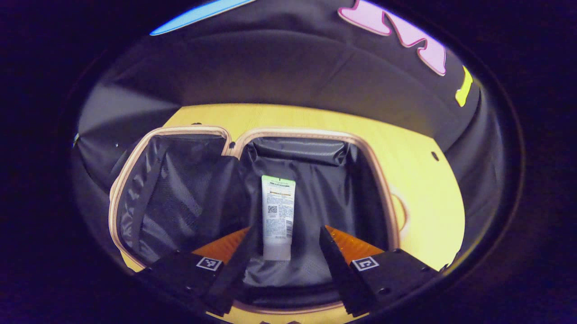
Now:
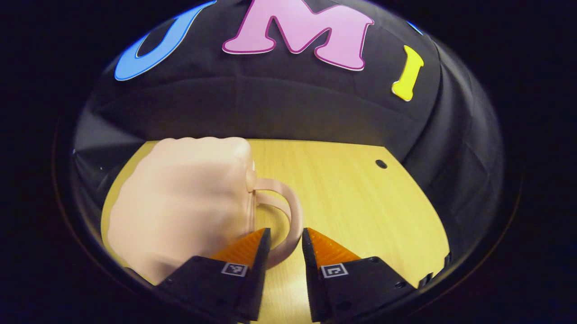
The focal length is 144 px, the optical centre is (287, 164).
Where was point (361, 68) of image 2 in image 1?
moved
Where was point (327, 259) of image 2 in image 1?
on the gripper
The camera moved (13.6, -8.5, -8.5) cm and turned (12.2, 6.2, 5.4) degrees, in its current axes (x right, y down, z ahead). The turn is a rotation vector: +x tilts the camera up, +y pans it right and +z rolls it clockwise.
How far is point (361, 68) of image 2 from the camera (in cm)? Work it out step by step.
Same point in image 1: it moved, so can't triangulate
Estimated depth: about 23.2 cm
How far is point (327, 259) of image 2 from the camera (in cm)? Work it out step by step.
Same point in image 1: it moves with the camera, so can't triangulate
Estimated depth: about 6.6 cm
